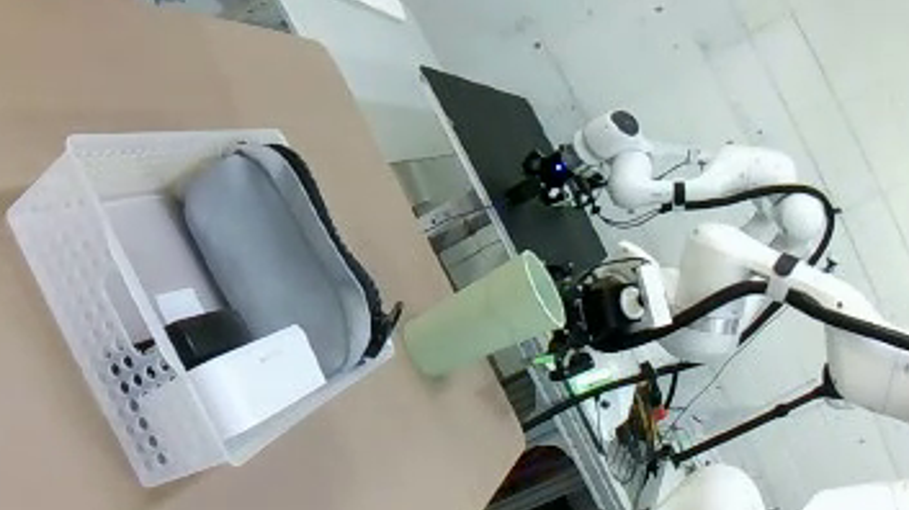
Query: Would you mind estimating how wide the cup is?
[a] 74 mm
[b] 40 mm
Result: [a] 74 mm
Query: How long does the cup measure from end to end?
[a] 86 mm
[b] 168 mm
Result: [b] 168 mm
Query: Which is at a greater distance from the camera, the cup or the grey pouch?
[a] the cup
[b] the grey pouch
Result: [a] the cup
